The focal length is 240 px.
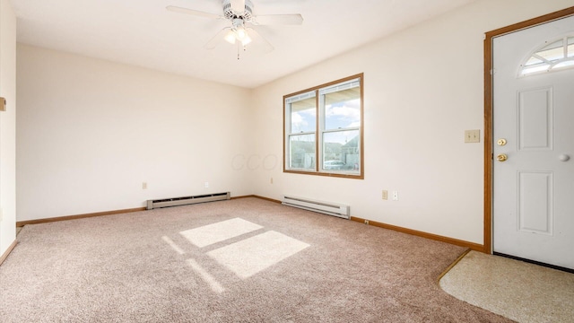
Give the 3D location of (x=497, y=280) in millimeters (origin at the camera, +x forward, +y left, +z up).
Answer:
(1871, -1609, -909)

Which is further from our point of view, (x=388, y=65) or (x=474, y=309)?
(x=388, y=65)

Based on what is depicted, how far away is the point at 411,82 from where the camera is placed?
9.78ft

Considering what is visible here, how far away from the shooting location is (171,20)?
110 inches

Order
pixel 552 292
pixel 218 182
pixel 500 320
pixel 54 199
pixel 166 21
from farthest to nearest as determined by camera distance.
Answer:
pixel 218 182
pixel 54 199
pixel 166 21
pixel 552 292
pixel 500 320

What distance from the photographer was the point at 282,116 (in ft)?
16.4

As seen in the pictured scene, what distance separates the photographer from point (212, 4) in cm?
252

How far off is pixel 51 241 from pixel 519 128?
192 inches

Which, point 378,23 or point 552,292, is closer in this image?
point 552,292

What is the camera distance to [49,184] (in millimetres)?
3562

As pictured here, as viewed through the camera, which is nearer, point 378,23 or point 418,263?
point 418,263

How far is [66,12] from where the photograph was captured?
8.72 feet

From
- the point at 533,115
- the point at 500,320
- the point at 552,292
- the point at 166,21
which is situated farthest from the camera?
the point at 166,21

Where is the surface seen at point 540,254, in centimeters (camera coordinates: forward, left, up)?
(212, -219, -80)

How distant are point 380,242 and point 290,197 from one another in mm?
2152

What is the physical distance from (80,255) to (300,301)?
86.1 inches

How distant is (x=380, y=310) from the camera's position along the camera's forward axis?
149 cm

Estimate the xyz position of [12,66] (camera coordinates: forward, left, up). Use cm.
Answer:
(254, 285, 98)

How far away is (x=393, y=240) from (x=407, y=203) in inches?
22.1

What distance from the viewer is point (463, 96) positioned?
2557 millimetres

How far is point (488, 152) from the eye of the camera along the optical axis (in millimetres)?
2381

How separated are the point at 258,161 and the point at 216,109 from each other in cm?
143

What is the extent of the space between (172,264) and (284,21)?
2.45m
